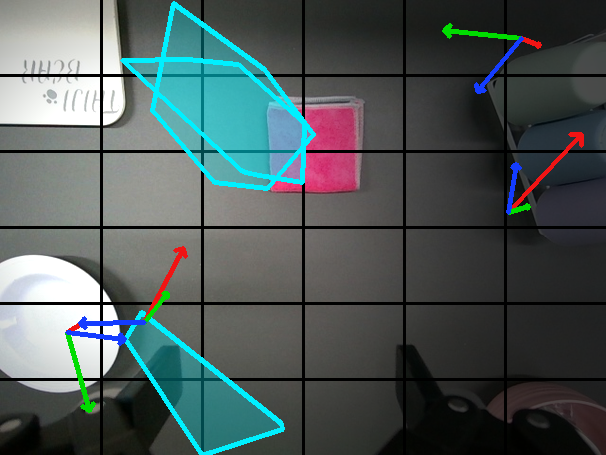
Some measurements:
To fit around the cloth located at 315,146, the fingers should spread 12.3cm.
